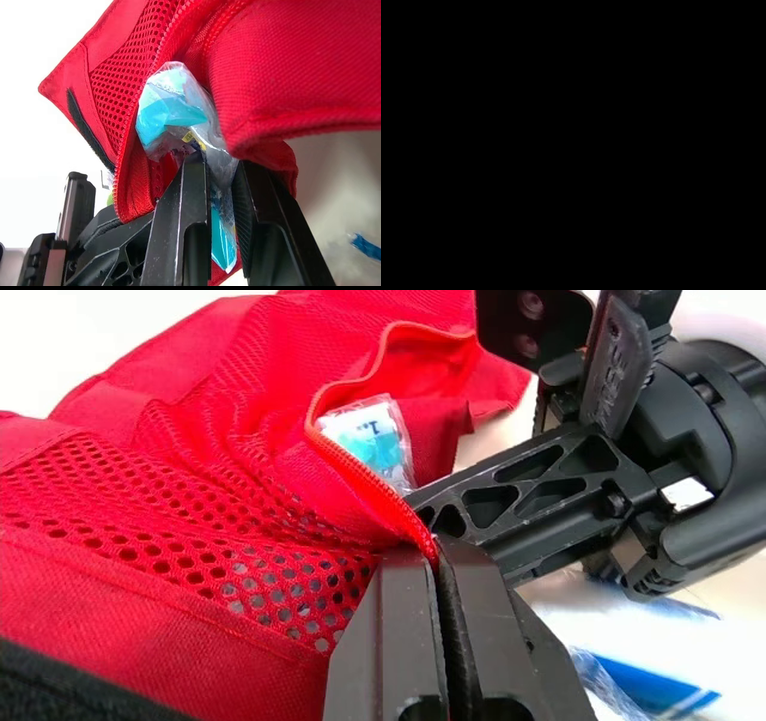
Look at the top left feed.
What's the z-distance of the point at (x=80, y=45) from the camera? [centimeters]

13.6 centimeters.

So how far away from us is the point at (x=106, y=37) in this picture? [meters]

0.123 meters.

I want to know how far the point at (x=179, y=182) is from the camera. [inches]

2.7 inches.

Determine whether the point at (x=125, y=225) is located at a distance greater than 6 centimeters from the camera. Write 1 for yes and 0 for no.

1

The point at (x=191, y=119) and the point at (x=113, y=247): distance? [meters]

0.063 meters.

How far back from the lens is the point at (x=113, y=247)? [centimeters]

9.4 centimeters.

